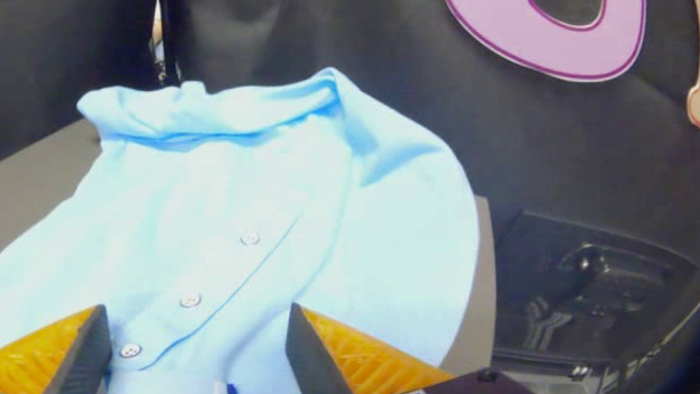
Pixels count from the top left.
How far does the surface at x=324, y=6 lie from the point of view of this shot in cm?
40.3

Distance from camera: which is greater, the surface at x=83, y=371 or the surface at x=420, y=91?
surface at x=420, y=91

does the surface at x=503, y=83 sit closer to the lens than the surface at x=51, y=116 does
No

How far back from the lens is the surface at x=56, y=55 in cm?
25.2

Report the depth value at the surface at x=370, y=44. I need it in cm.
43.4

Roughly how far is the surface at x=420, y=91 from the surface at x=503, y=83 in the actual scene in cm?
11.2

